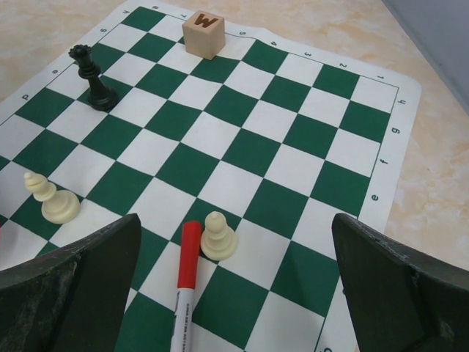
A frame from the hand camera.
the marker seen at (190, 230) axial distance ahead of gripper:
0.026 m
